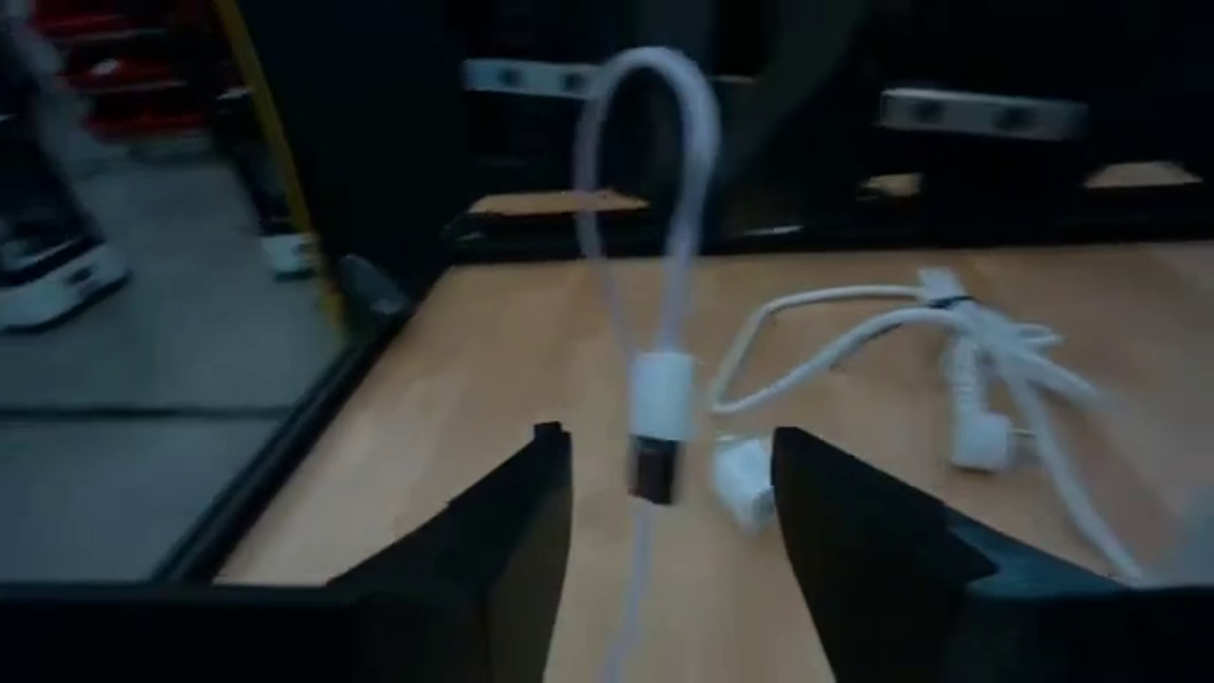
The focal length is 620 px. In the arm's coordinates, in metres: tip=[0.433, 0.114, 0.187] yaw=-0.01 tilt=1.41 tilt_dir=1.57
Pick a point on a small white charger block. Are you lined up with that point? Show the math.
Small white charger block: pixel (744, 475)
Where the gripper would land, going straight down: (670, 493)
Offset right in the picture ≈ 0.042 m
Offset up in the picture ≈ 0.148 m
Picture right, in the arm's axes = (cos(yaw), sin(yaw)) = (cos(-0.01), sin(-0.01)) = (1.000, -0.010)
Picture up, in the arm's axes = (-sin(yaw), cos(yaw)) = (0.010, 1.000)
Move = offset right * picture right + offset up * picture up = 0.042 * (1.000, -0.010) + 0.148 * (0.010, 1.000) = (0.043, 0.148) m
Target = tip + move = (0.433, 0.114) + (0.043, 0.148) = (0.476, 0.262) m
Length of the move = sqrt(0.043^2 + 0.148^2) = 0.154 m
Lined up (within 0.02 m)? 0.154 >= 0.02, so no
